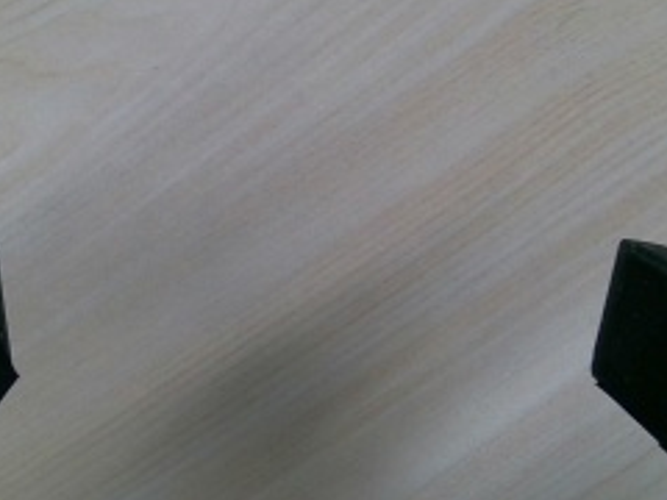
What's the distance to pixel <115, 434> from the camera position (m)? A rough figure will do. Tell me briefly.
Somewhere near 0.13 metres.
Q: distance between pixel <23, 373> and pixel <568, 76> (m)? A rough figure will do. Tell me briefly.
I get 0.15 metres.
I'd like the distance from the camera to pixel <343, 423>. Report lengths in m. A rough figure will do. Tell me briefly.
It's roughly 0.14 metres from the lens.
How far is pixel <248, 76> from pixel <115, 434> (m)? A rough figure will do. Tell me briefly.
0.09 metres or so.
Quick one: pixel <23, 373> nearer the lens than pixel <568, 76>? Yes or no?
yes
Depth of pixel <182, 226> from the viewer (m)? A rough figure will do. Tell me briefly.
0.14 metres, roughly.
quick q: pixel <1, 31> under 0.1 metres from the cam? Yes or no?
no
